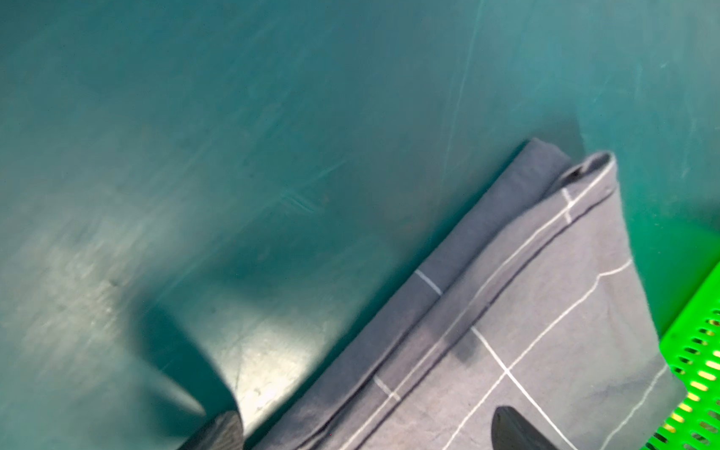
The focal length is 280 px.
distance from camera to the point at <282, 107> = 73 millimeters
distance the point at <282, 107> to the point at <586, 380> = 189 millimeters
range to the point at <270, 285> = 83 millimeters
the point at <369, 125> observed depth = 81 millimeters
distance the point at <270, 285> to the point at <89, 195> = 44 millimeters
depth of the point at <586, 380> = 144 millimeters
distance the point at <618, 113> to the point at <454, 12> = 86 millimeters
